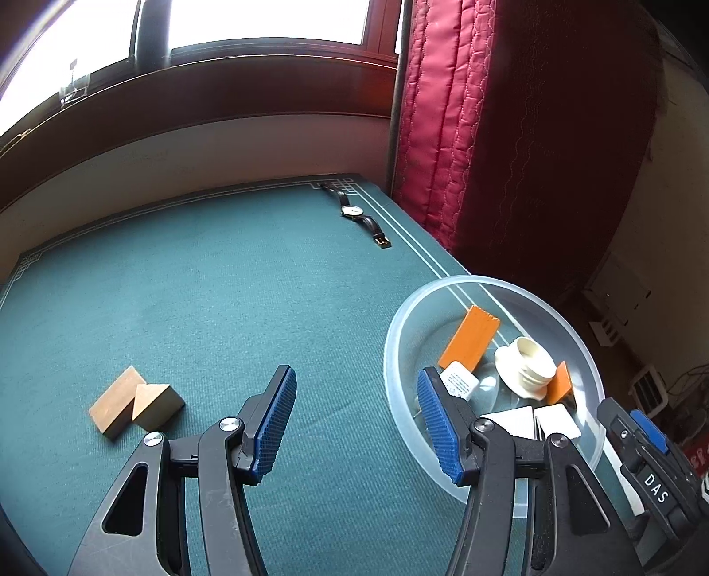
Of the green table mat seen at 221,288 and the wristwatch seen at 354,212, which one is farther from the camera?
The wristwatch.
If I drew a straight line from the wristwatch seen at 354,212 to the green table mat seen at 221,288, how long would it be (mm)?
214 mm.
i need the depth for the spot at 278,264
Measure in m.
0.283 m.
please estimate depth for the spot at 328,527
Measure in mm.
123 mm.
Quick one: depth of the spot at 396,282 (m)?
0.288 m.
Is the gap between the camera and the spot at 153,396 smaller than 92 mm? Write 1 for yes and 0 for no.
0
